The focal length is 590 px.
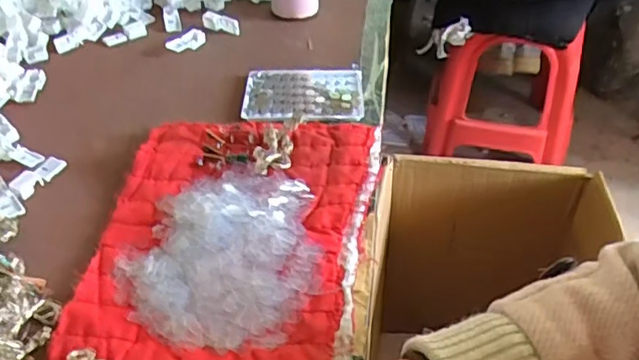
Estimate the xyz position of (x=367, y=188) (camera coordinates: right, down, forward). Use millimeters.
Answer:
(43, 8, 532)

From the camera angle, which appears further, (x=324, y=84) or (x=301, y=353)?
(x=324, y=84)

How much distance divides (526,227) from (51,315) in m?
0.755

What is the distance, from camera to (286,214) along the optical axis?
50.2cm

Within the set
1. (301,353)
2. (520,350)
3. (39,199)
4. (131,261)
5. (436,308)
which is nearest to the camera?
(520,350)

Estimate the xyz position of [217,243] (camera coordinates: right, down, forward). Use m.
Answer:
(-0.082, 0.051, 0.470)

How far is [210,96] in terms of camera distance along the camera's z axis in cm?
65.3

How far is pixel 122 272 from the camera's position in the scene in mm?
464

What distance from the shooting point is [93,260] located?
469 millimetres

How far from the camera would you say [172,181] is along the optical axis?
0.541 meters

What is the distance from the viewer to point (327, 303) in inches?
17.45

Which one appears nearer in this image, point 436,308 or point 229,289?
point 229,289

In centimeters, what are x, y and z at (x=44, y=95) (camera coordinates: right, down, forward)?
(-31.5, -9.7, 67.2)

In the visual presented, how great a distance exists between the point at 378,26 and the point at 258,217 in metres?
0.380

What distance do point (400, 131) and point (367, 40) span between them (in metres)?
1.078

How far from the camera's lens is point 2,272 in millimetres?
397

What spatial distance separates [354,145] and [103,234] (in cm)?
24.6

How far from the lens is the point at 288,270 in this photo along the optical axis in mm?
460

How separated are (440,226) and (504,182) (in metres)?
0.134

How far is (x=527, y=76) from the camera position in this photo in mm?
1813

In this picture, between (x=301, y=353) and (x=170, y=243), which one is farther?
(x=170, y=243)

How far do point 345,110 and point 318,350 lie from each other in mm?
293

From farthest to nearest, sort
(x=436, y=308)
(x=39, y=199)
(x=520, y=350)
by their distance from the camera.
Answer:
(x=436, y=308) > (x=39, y=199) > (x=520, y=350)
